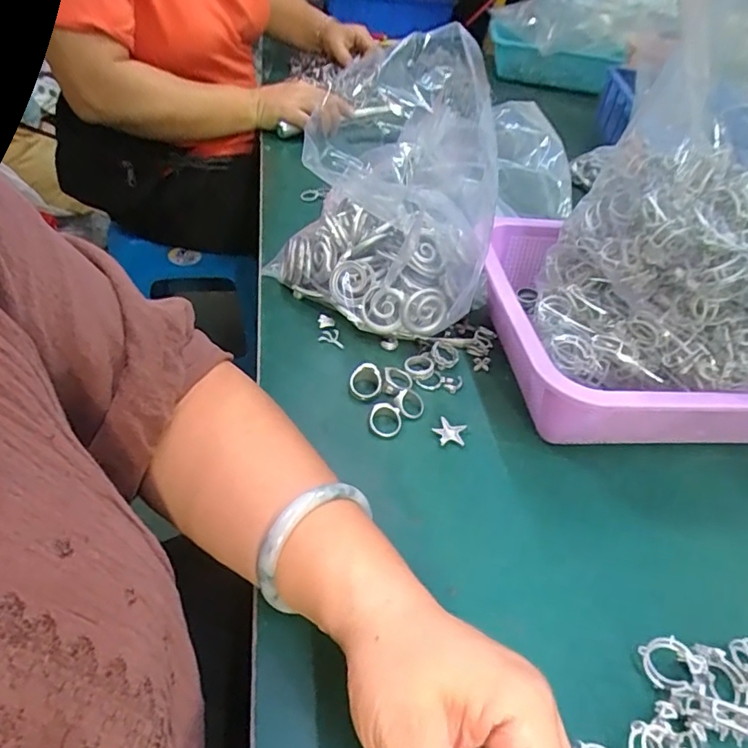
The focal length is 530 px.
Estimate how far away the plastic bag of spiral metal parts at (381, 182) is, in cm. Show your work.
Endpoints: (452, 23), (359, 330)
Real span ≈ 24.7 cm
Span in pixels = √((452 − 359)² + (330 − 23)²) = 321 px
Distance = focal length × real span ÷ span in pixels = 530 × 24.7 ÷ 321 = 40.8 cm
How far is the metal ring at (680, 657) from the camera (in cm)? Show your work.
Endpoints: (651, 683), (703, 657)
Real span ≈ 3.0 cm
Span in pixels = √((703 − 651)² + (683 − 657)²) = 58 px
Distance = focal length × real span ÷ span in pixels = 530 × 3.0 ÷ 58 = 27.4 cm
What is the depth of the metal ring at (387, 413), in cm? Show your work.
Endpoints: (385, 402), (385, 439)
Real span ≈ 2.6 cm
Span in pixels = 439 − 402 = 37 px
Distance = focal length × real span ÷ span in pixels = 530 × 2.6 ÷ 37 = 37.2 cm
